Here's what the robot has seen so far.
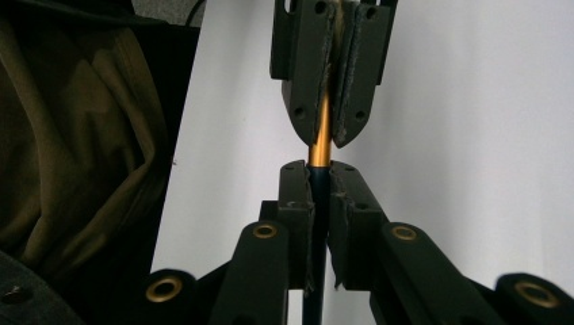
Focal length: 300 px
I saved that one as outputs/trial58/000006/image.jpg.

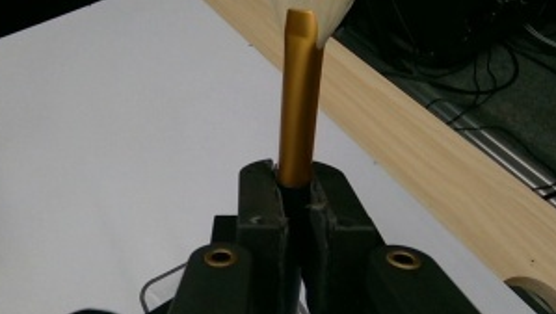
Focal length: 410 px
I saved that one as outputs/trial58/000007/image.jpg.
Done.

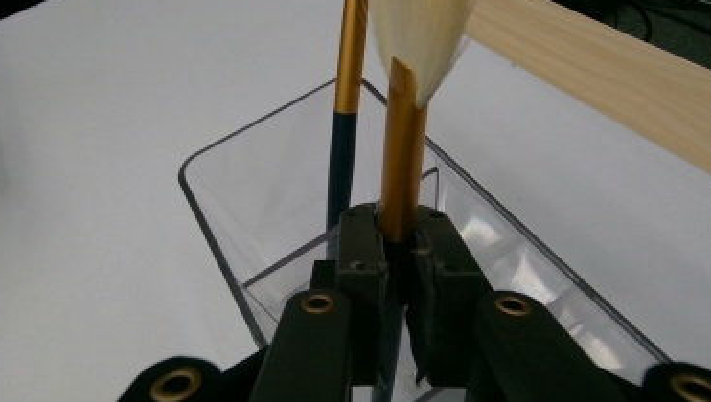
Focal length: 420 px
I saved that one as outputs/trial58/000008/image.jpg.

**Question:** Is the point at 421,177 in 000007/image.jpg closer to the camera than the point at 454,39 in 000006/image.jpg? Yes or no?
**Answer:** No

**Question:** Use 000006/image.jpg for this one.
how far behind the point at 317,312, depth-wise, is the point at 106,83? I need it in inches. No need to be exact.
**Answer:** 7

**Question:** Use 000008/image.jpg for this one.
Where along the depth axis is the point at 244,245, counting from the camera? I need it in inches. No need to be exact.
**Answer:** 9

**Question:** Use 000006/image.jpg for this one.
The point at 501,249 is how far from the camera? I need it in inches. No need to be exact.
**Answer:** 8

